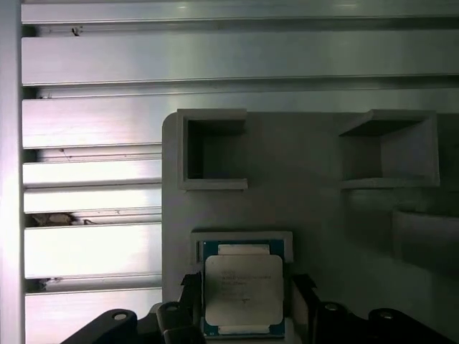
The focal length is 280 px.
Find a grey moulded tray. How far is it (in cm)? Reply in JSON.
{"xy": [389, 146], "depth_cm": 16.5}
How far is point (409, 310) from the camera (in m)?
0.17
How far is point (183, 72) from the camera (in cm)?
18.0
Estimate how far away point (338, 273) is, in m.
0.17
